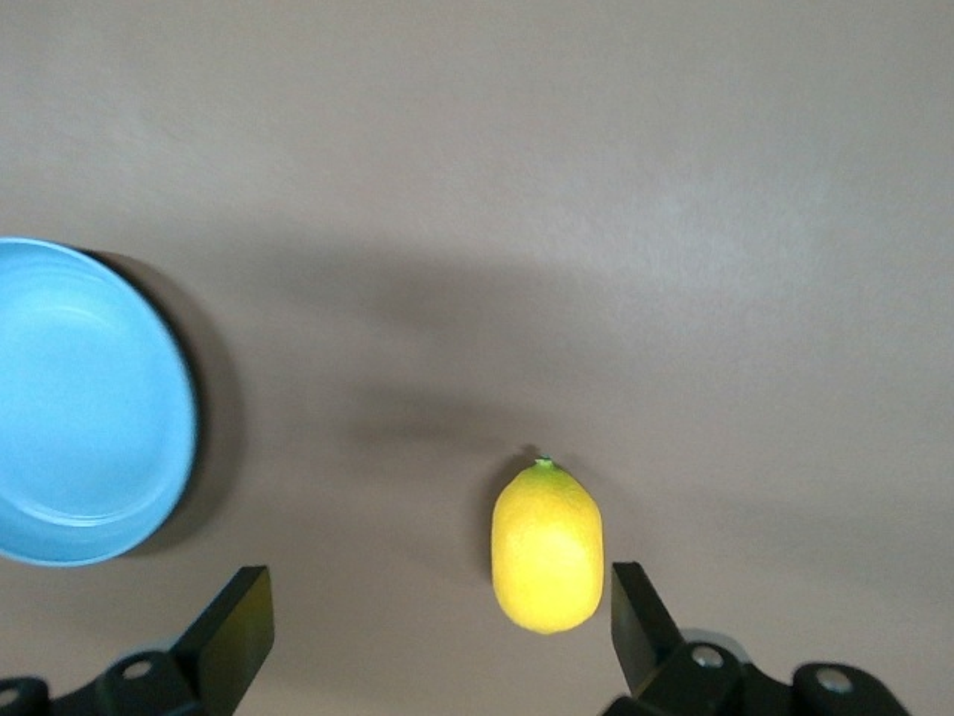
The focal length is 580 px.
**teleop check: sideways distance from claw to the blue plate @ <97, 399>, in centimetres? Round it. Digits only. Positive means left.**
22

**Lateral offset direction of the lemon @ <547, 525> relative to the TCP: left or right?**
right

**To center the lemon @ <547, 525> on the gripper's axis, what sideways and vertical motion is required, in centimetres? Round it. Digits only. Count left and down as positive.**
[-4, 3]

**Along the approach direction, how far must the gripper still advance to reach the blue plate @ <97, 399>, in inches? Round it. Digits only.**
8

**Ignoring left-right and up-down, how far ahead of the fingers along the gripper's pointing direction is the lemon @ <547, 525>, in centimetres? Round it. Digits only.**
11

